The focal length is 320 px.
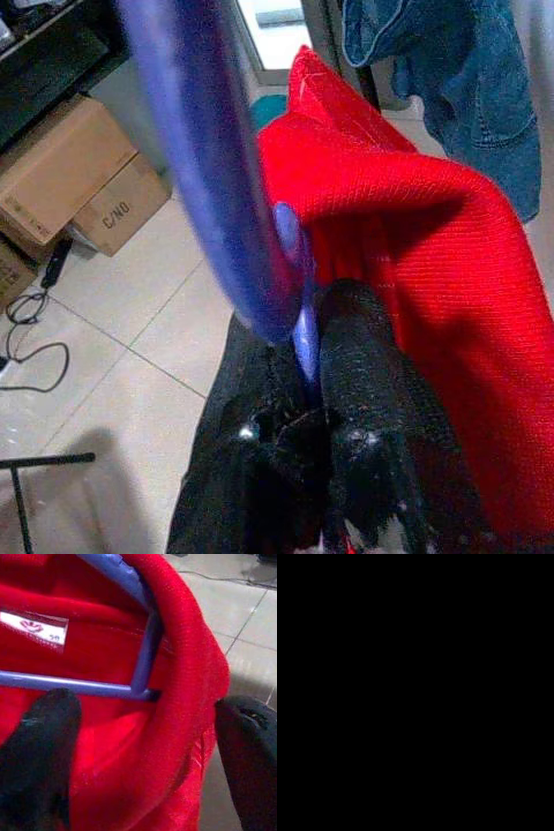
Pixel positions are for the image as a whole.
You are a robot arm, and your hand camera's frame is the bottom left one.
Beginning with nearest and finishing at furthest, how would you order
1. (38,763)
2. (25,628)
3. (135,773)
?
(38,763), (135,773), (25,628)

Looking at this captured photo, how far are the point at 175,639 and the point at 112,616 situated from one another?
0.04 meters

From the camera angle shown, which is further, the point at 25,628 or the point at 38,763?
the point at 25,628

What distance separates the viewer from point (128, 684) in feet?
0.45

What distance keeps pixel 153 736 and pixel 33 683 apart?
0.06 meters

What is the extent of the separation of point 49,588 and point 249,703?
0.09m

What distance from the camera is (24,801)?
60 millimetres

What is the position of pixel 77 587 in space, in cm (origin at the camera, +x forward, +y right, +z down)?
(12.6, -2.5, -4.3)

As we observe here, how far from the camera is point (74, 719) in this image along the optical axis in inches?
3.57

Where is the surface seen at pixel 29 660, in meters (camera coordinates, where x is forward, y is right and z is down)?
(0.143, -0.050, -0.015)

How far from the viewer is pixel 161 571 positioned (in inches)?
4.10

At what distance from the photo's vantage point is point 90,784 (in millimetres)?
110

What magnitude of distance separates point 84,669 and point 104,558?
0.176ft

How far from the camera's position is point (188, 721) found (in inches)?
3.91

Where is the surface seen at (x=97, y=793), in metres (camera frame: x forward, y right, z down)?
(0.105, -0.014, 0.033)

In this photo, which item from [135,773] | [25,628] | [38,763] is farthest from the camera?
[25,628]

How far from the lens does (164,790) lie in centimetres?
10.1

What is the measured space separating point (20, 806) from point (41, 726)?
20mm

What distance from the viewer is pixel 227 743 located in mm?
95

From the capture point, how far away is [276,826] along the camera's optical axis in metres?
0.07

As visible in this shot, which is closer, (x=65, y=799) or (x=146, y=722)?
(x=65, y=799)

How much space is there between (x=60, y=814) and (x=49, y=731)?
0.02 metres
